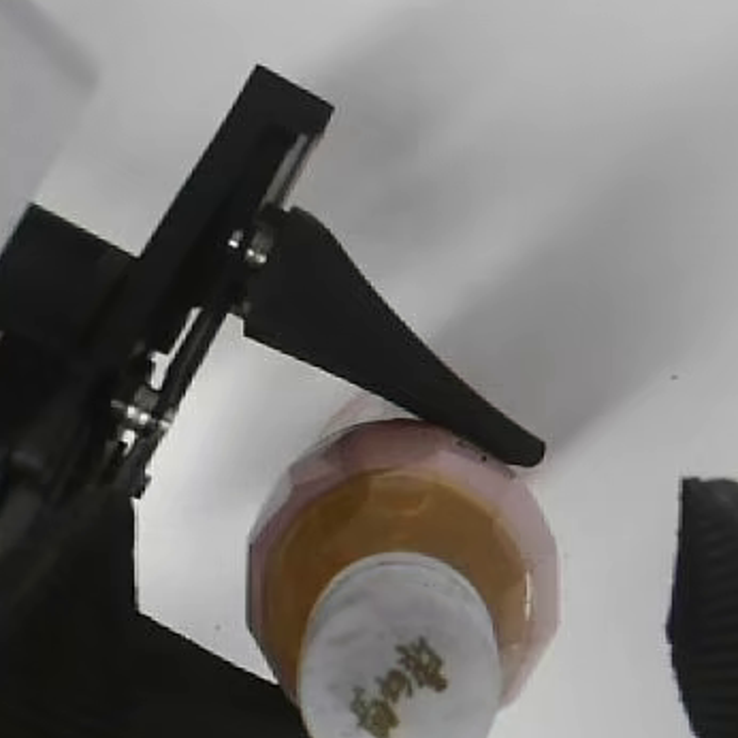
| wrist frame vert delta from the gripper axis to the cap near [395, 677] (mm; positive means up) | -31 |
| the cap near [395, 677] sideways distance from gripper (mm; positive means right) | -2 |
